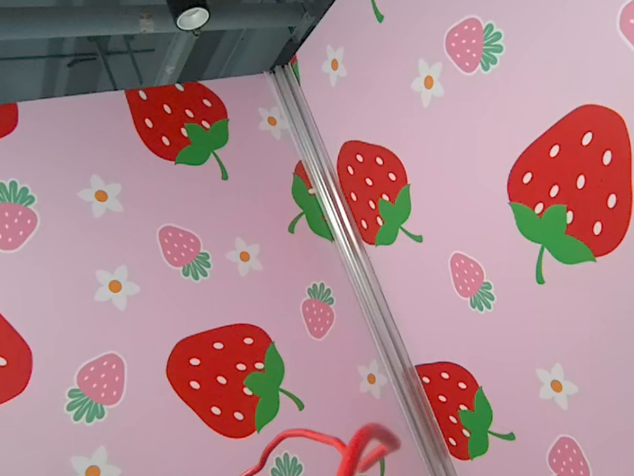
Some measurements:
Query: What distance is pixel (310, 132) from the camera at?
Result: About 109.1 cm
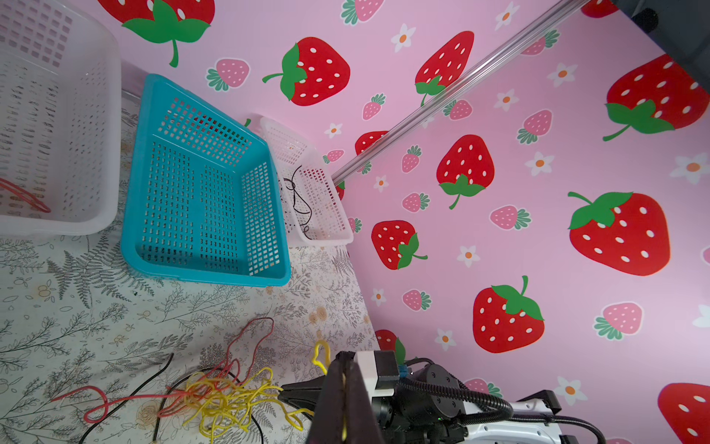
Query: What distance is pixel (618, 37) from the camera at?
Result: About 62.2 cm
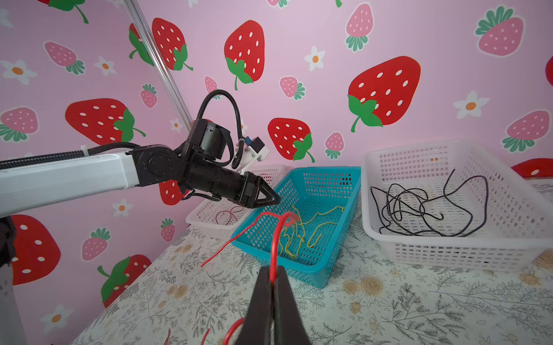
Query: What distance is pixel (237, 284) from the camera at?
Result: About 50.1 cm
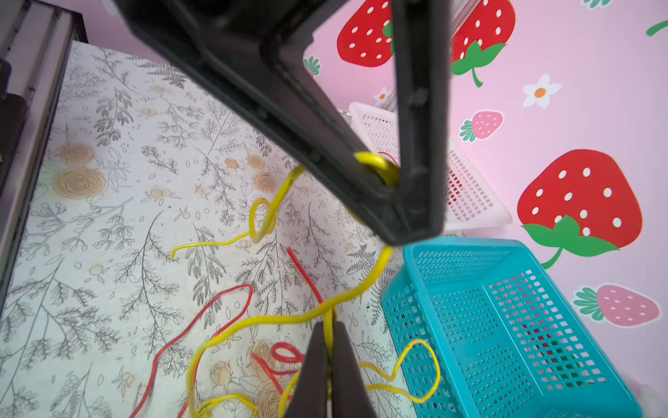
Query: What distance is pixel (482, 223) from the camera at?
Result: About 40.9 cm
